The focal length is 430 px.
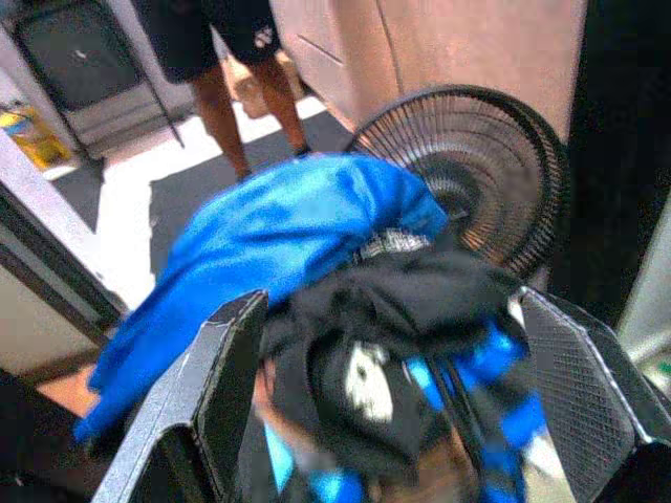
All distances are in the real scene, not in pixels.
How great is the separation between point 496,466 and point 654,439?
18.2 centimetres

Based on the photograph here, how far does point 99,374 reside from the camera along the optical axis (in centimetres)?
32.9

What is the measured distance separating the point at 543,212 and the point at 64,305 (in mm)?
1015

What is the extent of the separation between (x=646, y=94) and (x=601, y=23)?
0.290 ft

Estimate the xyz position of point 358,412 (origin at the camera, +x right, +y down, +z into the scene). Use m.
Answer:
(0.010, 0.080, 0.212)

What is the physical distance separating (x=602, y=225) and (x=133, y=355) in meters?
0.569

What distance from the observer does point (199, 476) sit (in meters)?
0.072

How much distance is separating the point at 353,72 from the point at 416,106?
86.3 cm

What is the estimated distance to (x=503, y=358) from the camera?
0.809ft

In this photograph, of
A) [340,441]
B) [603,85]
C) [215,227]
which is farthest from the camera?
[603,85]

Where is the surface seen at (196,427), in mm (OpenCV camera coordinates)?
(-23, 28, 67)

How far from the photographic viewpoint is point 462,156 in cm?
53.9

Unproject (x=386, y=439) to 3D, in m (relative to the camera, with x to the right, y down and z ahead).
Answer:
(0.023, 0.092, 0.208)

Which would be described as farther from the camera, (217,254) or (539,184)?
(539,184)

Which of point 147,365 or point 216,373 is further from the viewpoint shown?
point 147,365

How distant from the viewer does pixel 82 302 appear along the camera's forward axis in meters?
1.096

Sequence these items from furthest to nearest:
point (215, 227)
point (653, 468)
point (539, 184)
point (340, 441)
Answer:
1. point (539, 184)
2. point (215, 227)
3. point (340, 441)
4. point (653, 468)

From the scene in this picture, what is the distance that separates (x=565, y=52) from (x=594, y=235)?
24.7 centimetres

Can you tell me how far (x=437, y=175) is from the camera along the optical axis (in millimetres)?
546

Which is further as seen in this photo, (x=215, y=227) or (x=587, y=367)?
(x=215, y=227)

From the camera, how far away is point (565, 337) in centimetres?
8.7

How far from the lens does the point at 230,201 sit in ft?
1.157

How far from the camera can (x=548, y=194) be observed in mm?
567
